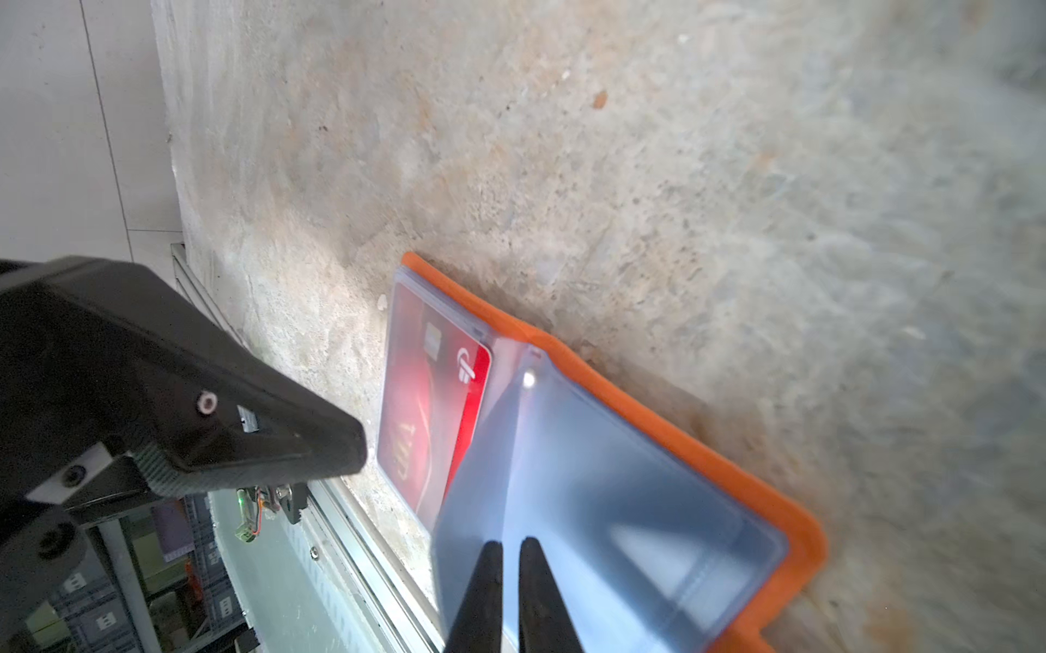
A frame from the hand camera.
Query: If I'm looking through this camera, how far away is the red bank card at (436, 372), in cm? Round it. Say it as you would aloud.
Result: thirteen centimetres
